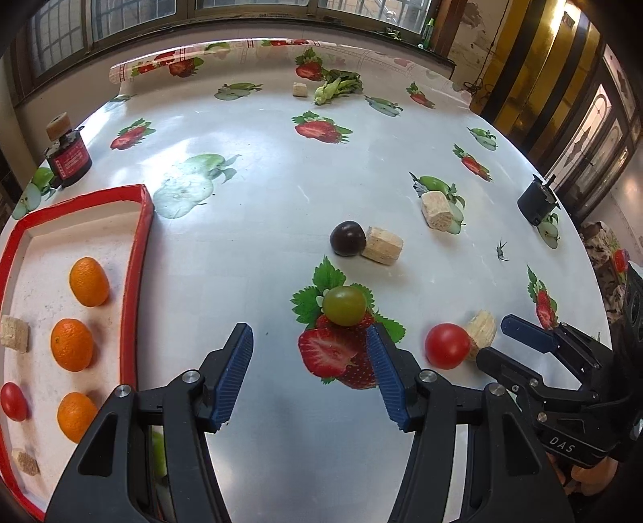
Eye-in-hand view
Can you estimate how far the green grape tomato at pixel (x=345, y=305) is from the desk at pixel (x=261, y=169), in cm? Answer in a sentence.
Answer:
The direct distance between the desk at pixel (x=261, y=169) and the green grape tomato at pixel (x=345, y=305) works out to 15.8 cm.
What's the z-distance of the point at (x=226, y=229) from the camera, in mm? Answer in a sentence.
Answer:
Looking through the camera, the point at (x=226, y=229) is about 186 mm away.
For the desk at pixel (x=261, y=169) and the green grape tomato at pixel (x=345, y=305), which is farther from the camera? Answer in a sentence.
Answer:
Of the desk at pixel (x=261, y=169) and the green grape tomato at pixel (x=345, y=305), the one farther from the camera is the desk.
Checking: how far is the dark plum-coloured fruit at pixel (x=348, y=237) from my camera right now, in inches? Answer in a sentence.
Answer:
The dark plum-coloured fruit at pixel (x=348, y=237) has a depth from the camera of 6.7 in.
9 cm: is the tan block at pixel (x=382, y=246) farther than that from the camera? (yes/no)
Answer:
Yes.
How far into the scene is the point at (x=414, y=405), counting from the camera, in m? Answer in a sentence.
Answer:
The point at (x=414, y=405) appears at a camera distance of 0.066 m.
